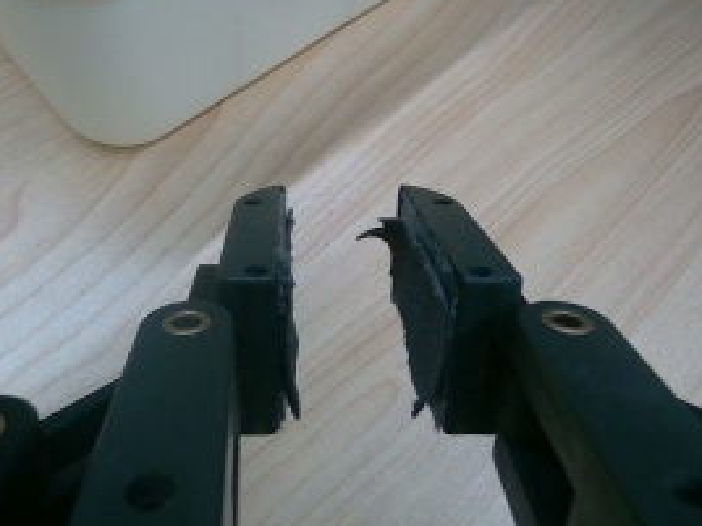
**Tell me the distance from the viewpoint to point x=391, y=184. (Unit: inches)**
Roughly 8.2 in.

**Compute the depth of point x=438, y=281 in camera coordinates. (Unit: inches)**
It's about 3.5 in away.

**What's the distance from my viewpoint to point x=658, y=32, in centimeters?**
About 26.4 cm from the camera.

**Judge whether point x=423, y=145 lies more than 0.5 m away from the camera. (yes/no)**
no

